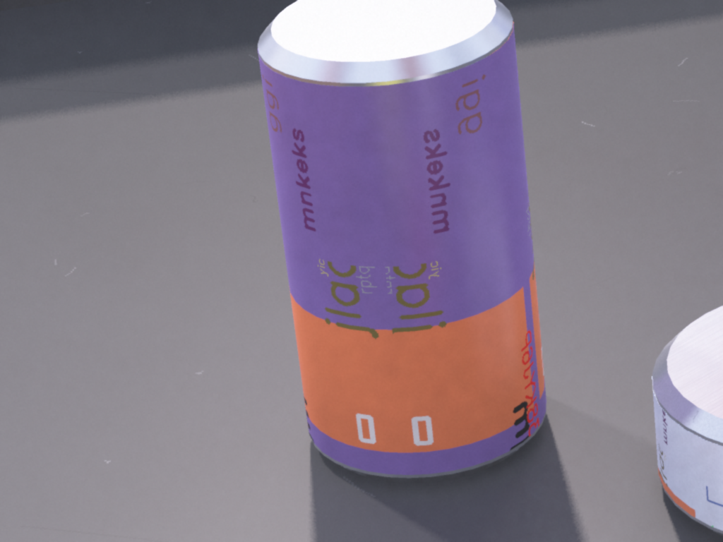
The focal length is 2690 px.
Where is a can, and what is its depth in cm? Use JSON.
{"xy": [406, 231], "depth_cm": 68.1}
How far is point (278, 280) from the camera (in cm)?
83.6
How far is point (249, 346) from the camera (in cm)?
79.9
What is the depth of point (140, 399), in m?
0.78
